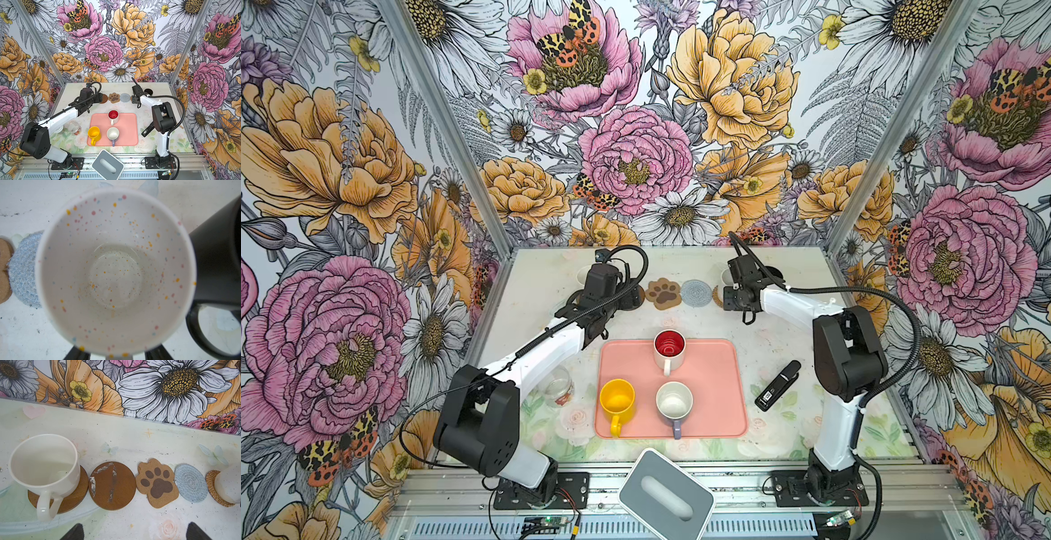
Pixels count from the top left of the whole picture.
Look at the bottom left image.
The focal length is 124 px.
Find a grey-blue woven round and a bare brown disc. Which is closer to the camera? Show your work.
Grey-blue woven round: at (190, 484), depth ≈ 35.0 cm
Bare brown disc: at (113, 486), depth ≈ 28.5 cm
Comparison: 28.5 < 35.0
Closer to the camera: bare brown disc
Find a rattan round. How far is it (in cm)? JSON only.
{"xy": [212, 486], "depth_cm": 36.7}
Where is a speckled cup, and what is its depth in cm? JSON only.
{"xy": [238, 482], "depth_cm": 29.2}
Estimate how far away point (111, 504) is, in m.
0.266
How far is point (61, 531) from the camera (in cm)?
23.1
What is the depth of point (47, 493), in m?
0.166
